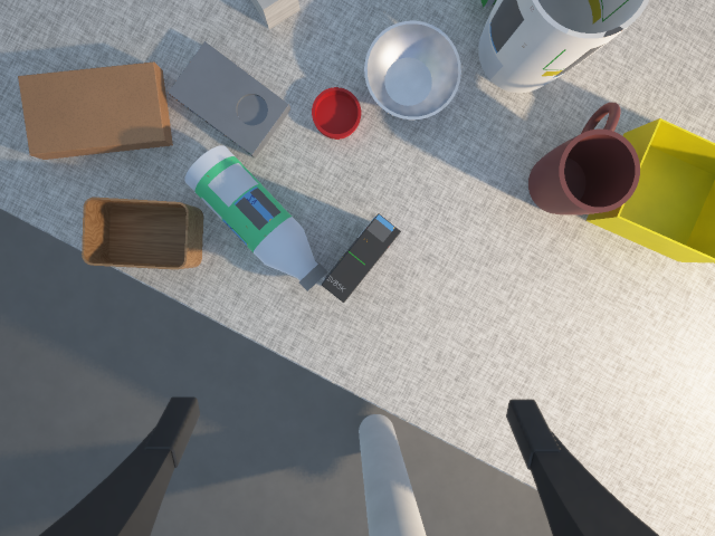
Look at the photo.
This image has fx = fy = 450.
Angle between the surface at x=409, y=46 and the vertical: 44 deg
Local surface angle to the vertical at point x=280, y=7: 0 deg
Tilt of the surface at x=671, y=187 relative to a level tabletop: 0 deg
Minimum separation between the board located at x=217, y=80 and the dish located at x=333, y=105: 0.9 inches
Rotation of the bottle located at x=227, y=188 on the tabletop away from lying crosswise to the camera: 47 deg
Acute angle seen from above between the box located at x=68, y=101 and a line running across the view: 7 deg
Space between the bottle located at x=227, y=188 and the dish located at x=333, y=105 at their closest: 3.4 inches
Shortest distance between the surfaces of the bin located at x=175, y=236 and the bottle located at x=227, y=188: 0.5 inches
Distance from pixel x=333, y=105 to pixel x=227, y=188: 6.0 inches
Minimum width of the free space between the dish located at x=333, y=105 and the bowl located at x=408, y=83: 0.7 inches
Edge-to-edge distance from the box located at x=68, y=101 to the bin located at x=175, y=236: 2.1 inches
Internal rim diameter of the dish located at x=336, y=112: 1.8 inches
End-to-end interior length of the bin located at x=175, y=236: 3.9 inches
